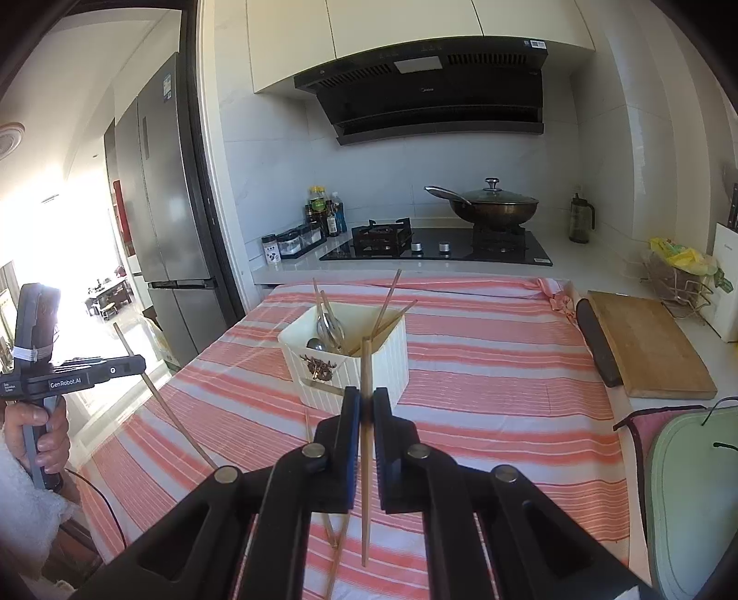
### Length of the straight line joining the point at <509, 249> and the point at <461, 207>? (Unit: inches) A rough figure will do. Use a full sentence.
The vector from the point at <509, 249> to the point at <461, 207> has a length of 8 in.

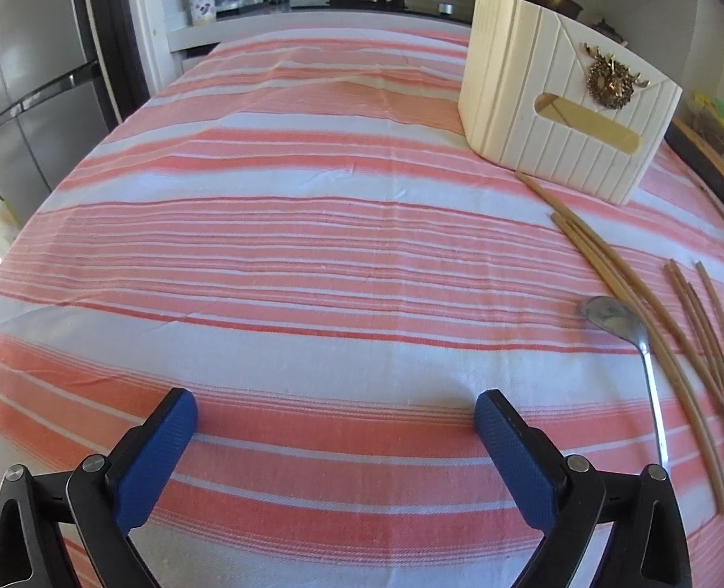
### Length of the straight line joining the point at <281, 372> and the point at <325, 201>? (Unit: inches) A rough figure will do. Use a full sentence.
The vector from the point at <281, 372> to the point at <325, 201> has a length of 4 in.

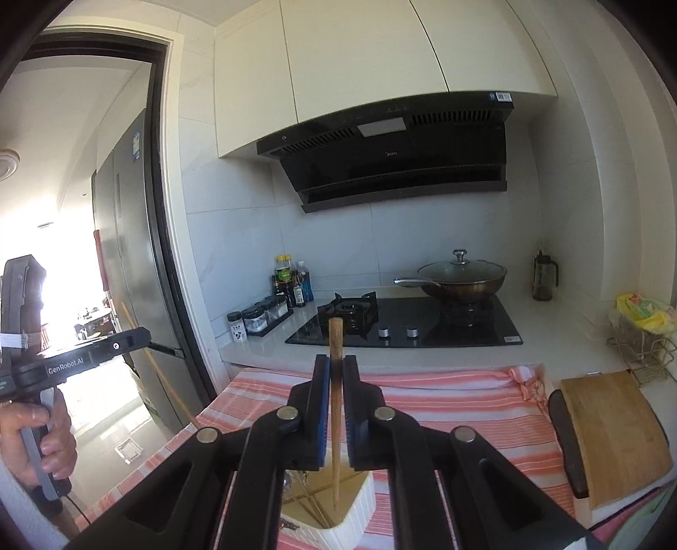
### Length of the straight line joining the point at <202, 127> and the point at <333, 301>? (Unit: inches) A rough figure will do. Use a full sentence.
The vector from the point at <202, 127> to the point at <333, 301> has a length of 36 in.

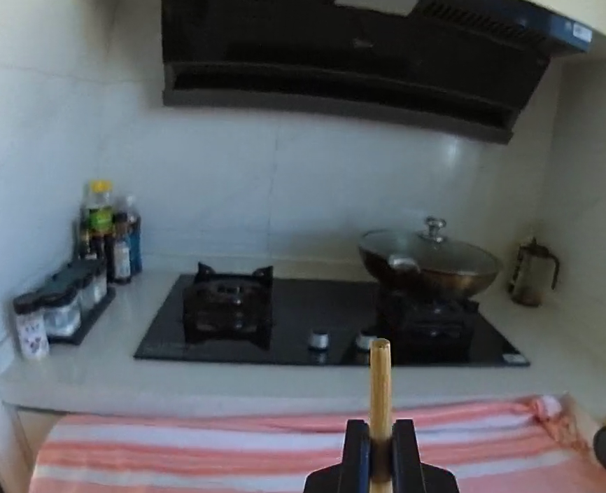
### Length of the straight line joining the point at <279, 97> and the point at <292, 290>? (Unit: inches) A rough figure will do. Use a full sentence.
The vector from the point at <279, 97> to the point at <292, 290> has a length of 18 in.

